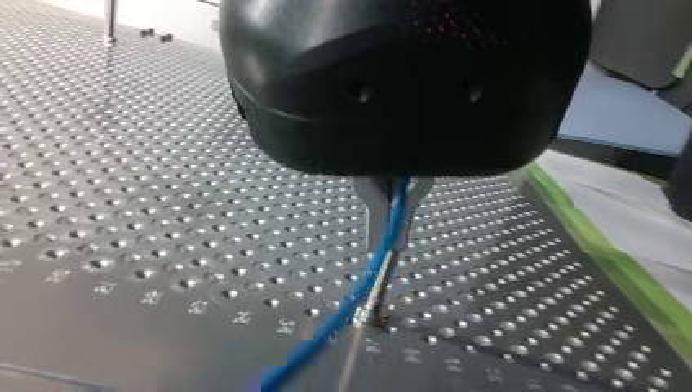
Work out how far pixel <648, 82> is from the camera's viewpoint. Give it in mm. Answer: 1232 mm
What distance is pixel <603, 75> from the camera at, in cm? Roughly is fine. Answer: 130 cm
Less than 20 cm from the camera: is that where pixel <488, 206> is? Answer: no
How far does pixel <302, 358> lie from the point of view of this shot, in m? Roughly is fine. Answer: 0.21 m
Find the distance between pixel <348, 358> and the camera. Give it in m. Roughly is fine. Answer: 0.22 m
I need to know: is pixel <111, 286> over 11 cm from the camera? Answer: yes
